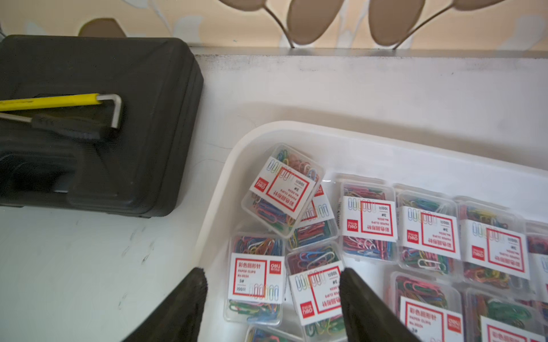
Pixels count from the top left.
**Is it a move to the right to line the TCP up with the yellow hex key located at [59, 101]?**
No

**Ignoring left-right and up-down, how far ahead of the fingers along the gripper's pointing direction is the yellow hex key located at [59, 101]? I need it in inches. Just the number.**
5.1

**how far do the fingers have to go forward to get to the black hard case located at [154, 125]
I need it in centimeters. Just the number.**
11.7

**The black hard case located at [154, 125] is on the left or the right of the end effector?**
left

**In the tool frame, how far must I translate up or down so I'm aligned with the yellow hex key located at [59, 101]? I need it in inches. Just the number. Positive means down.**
-2.4

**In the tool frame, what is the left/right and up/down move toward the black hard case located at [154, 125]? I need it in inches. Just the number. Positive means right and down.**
[-4.4, -1.7]

